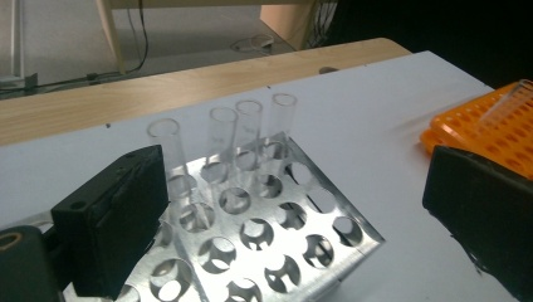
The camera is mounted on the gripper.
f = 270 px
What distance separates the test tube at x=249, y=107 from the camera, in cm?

15.7cm

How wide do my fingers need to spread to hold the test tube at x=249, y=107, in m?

0.015m

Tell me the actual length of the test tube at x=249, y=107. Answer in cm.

4.5cm

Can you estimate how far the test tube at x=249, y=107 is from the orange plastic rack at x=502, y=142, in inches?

11.6in

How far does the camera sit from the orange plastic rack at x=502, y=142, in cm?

29.0cm

